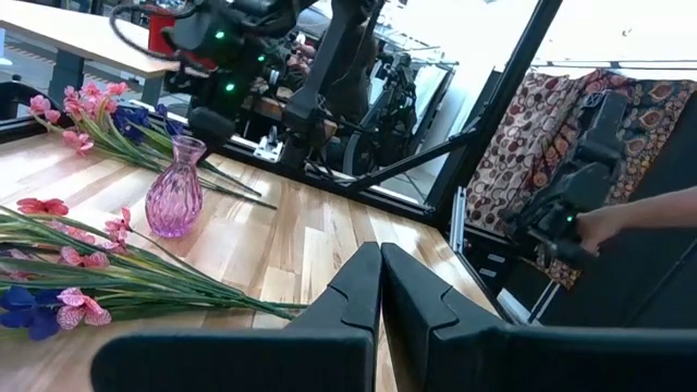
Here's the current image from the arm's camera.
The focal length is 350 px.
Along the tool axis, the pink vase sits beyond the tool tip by 10.8 in.
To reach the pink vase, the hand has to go left.
